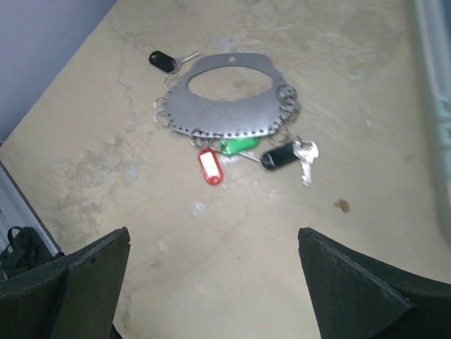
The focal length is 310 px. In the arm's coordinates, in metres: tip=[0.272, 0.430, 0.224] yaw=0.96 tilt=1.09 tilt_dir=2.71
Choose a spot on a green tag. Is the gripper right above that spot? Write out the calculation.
Green tag: pixel (231, 145)
Going straight down, the gripper lands at: (275, 263)
Error right in the picture ≈ -0.041 m
Error up in the picture ≈ 0.139 m
Picture right, in the arm's axes = (cos(yaw), sin(yaw)) = (cos(0.96), sin(0.96)) = (0.574, 0.819)
Picture up, in the arm's axes = (-sin(yaw), cos(yaw)) = (-0.819, 0.574)
Move = error right * picture right + error up * picture up = -0.041 * (0.574, 0.819) + 0.139 * (-0.819, 0.574) = (-0.137, 0.046) m
New position = tip + move = (0.272, 0.430) + (-0.137, 0.046) = (0.135, 0.476) m
Length of the move = sqrt((-0.137)^2 + 0.046^2) = 0.145 m
Lined up (within 0.02 m)? 0.145 >= 0.02, so no
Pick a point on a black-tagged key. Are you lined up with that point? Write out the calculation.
Black-tagged key: pixel (279, 157)
Going straight down, the gripper lands at: (275, 263)
Error right in the picture ≈ 0.015 m
Error up in the picture ≈ 0.117 m
Picture right, in the arm's axes = (cos(yaw), sin(yaw)) = (cos(0.96), sin(0.96)) = (0.574, 0.819)
Picture up, in the arm's axes = (-sin(yaw), cos(yaw)) = (-0.819, 0.574)
Move = error right * picture right + error up * picture up = 0.015 * (0.574, 0.819) + 0.117 * (-0.819, 0.574) = (-0.087, 0.079) m
New position = tip + move = (0.272, 0.430) + (-0.087, 0.079) = (0.185, 0.509) m
Length of the move = sqrt((-0.087)^2 + 0.079^2) = 0.118 m
Lined up (within 0.02 m)? 0.118 >= 0.02, so no
